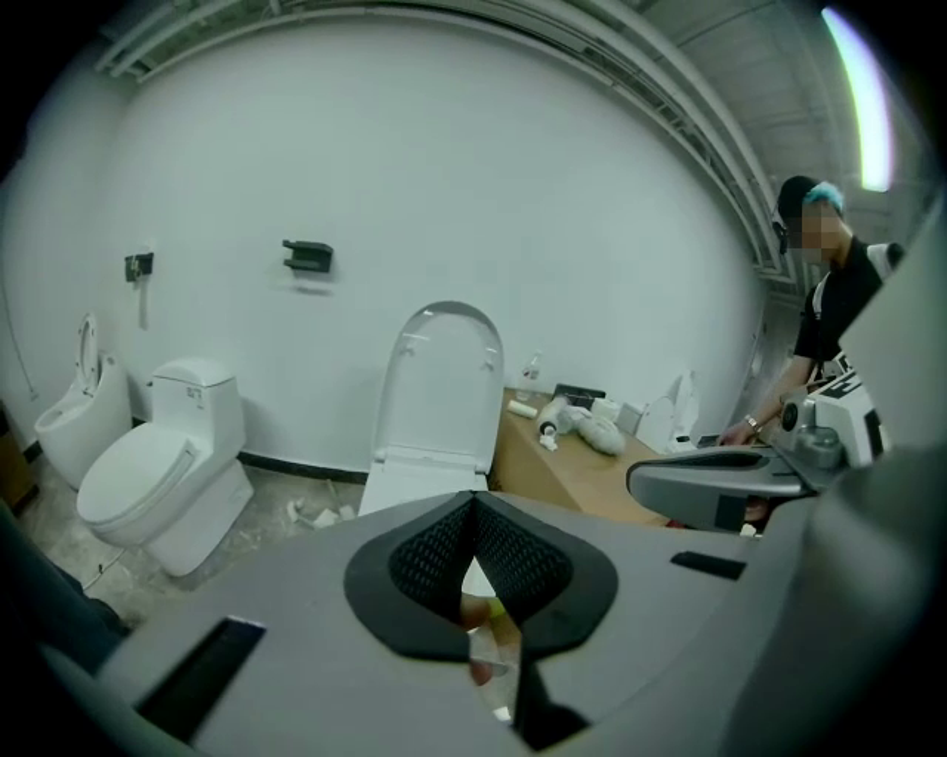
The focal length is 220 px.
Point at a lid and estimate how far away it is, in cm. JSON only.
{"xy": [441, 395], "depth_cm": 69.7}
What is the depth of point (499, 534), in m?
0.078
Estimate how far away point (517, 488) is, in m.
0.598
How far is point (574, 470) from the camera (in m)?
0.518
